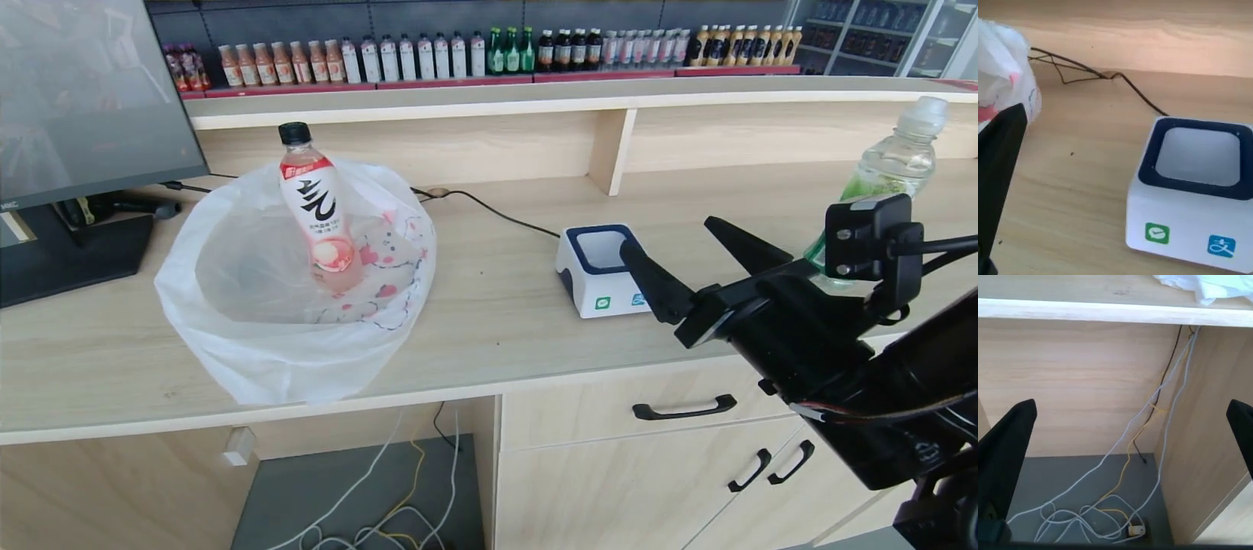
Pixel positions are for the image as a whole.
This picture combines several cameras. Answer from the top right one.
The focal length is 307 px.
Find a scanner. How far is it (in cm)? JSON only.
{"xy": [1196, 194], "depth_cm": 21.0}
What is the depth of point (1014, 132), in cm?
10.7
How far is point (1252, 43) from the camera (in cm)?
51.3
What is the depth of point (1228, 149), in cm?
25.0
